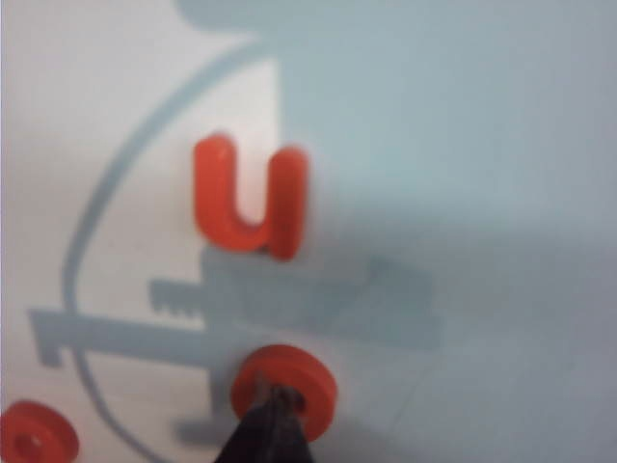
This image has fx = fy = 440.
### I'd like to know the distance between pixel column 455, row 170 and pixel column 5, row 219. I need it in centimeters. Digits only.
9.8

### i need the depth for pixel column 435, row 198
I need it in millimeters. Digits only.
80

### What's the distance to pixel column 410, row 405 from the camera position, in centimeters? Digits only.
9.8

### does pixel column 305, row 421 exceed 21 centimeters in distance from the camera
no

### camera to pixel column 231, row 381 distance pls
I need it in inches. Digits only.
4.1

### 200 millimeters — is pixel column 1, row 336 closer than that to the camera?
yes

